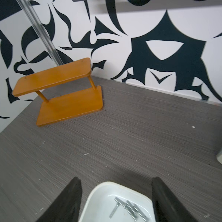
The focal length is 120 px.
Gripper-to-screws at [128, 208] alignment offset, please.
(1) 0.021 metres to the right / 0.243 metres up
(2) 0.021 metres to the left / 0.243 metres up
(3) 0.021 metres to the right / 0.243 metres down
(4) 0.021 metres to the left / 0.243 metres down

(3)

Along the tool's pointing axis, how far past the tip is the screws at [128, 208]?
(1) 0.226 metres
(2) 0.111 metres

(2)

